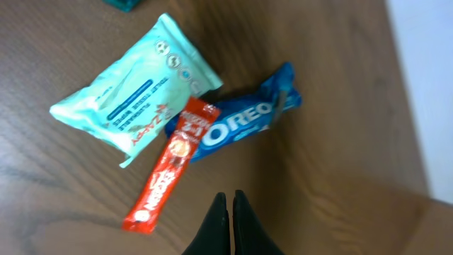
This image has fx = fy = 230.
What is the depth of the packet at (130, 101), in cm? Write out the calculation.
True size: about 12.0 cm
Endpoints: (91, 134), (194, 48)
Apparent size = sqrt((194 - 91)^2 + (134 - 48)^2) = 134 px
Distance from the camera = focal length * true size / apparent size = 230 * 12.0 / 134 = 20.6 cm
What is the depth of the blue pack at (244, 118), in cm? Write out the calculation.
True size: about 4.6 cm
Endpoints: (233, 99), (253, 134)
Apparent size = sqrt((253 - 233)^2 + (134 - 99)^2) = 40 px
Distance from the camera = focal length * true size / apparent size = 230 * 4.6 / 40 = 26.4 cm
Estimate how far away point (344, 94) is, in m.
0.385
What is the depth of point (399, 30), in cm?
41.8
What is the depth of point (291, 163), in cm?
35.2
